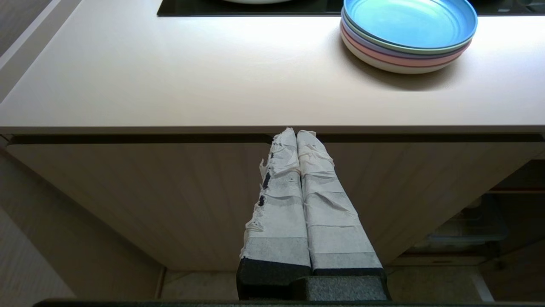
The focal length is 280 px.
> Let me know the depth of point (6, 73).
0.418 m
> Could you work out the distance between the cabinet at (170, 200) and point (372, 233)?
0.514 m
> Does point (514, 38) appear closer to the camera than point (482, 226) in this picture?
yep
